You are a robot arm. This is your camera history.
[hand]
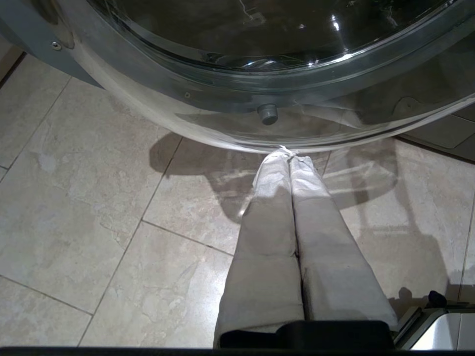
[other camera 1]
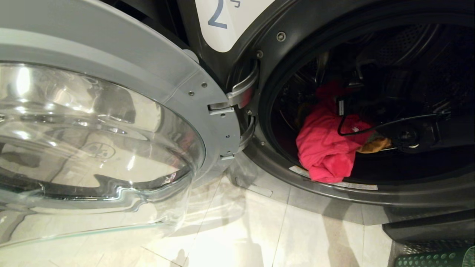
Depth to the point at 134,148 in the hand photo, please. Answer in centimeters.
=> The point at 134,148 in the hand photo sits about 76.1 centimeters away.
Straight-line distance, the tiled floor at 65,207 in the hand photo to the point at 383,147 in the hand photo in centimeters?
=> About 72.8 centimeters apart.
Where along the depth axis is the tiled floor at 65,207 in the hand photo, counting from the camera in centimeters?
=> 72.3 centimeters from the camera.
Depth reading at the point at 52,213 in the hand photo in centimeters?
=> Looks like 72.2 centimeters.
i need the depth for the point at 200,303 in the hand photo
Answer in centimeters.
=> It's roughly 63.7 centimeters from the lens.
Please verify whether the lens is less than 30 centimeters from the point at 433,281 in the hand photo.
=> no
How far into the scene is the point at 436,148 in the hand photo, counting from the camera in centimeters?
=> 68.9 centimeters, roughly.
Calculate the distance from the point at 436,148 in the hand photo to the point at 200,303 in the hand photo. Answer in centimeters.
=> That's roughly 60.9 centimeters.
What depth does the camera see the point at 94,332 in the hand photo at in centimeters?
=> 63.1 centimeters.
